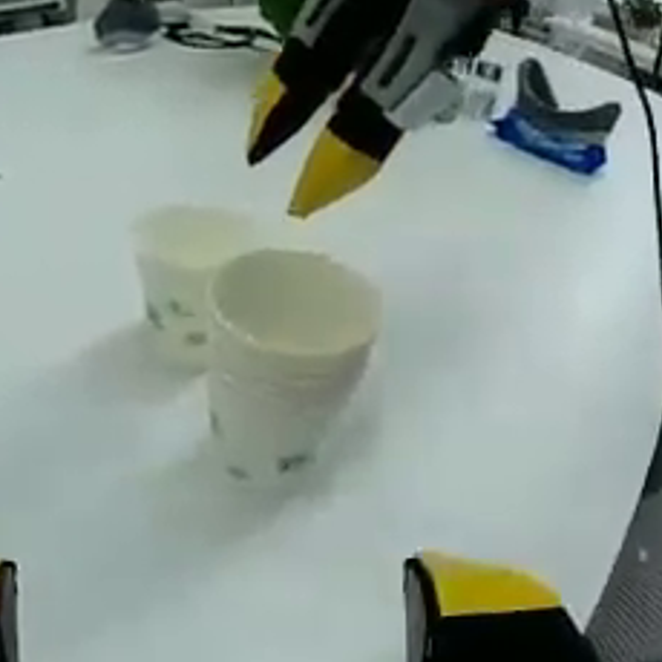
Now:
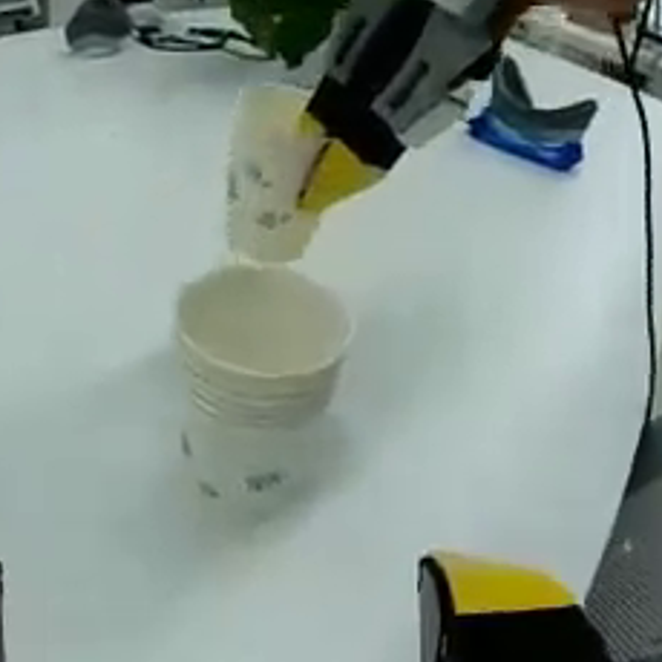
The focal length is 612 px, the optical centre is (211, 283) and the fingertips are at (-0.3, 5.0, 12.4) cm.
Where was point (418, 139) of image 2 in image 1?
[414, 121]
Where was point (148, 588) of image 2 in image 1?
[171, 573]
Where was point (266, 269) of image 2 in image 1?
[294, 253]
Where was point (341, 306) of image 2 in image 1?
[370, 288]
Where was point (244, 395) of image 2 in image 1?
[276, 373]
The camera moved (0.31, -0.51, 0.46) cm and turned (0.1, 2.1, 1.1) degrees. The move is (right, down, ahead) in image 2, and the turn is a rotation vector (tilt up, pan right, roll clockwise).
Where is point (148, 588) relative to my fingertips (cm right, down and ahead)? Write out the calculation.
Match in image 1: (171, 573)
Lens distortion: too large to triangulate
Estimated depth ≈ 26.0 cm
Right of the camera ≈ -2.9 cm
Down from the camera ≈ 14.3 cm
From the fingertips = (right, down, depth) − fingertips = (-2.9, 14.3, 26.0) − (-0.3, 5.0, 12.4) = (-2.6, 9.3, 13.6) cm
Between the fingers? no
